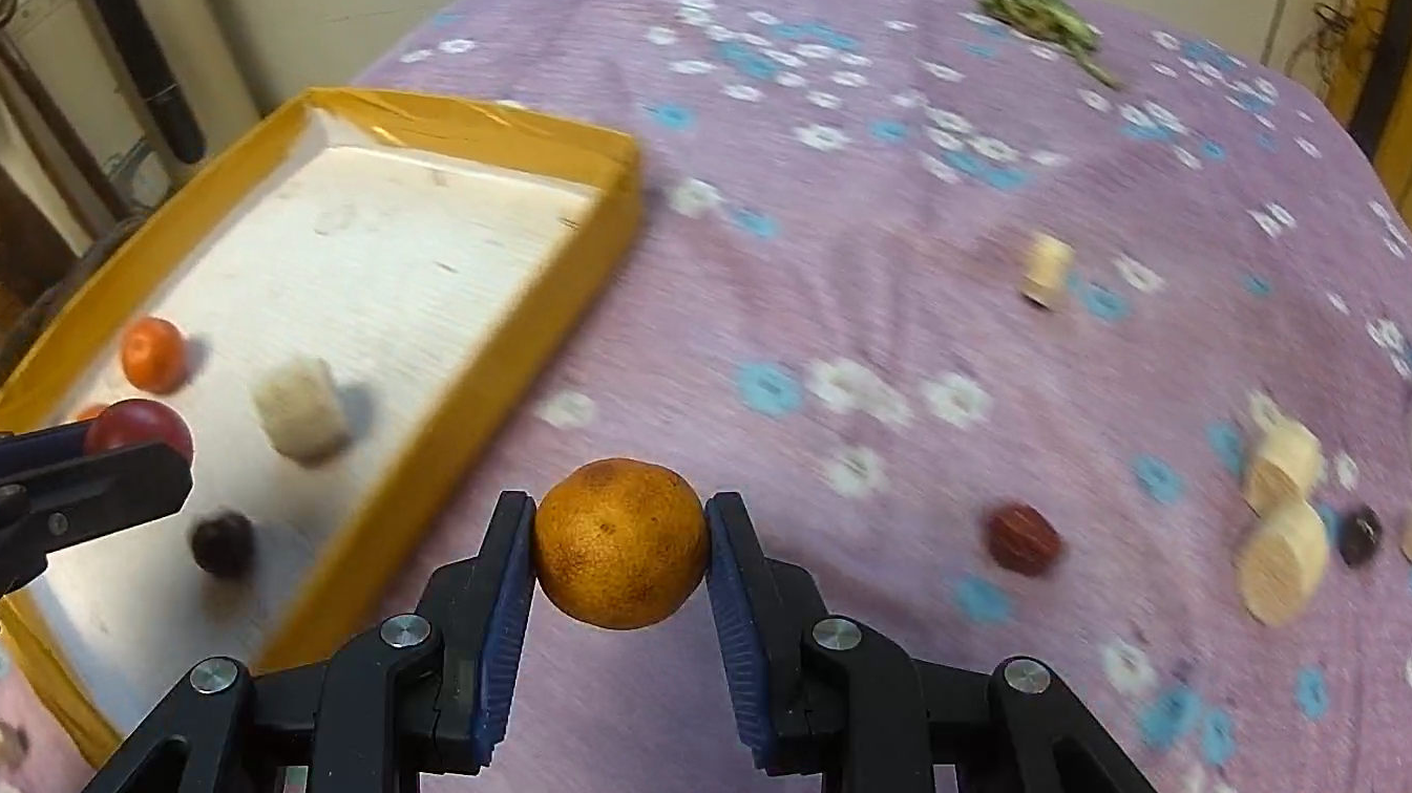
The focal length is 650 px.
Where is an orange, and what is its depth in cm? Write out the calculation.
Pixel: (619, 531)
Edges: (534, 543), (708, 543)
Size in the image = 708 - 534 = 174 px
Actual size ≈ 3.0 cm
Depth = focal length × actual size / size in the image = 650 × 3.0 / 174 = 11.2 cm
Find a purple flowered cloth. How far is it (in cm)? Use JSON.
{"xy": [818, 337], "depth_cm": 23.3}
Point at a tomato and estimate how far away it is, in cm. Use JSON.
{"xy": [130, 422], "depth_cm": 12.6}
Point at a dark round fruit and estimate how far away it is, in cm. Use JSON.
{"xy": [224, 540], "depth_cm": 18.8}
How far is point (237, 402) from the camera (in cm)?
24.8
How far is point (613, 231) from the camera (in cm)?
25.9
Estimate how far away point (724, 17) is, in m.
0.420
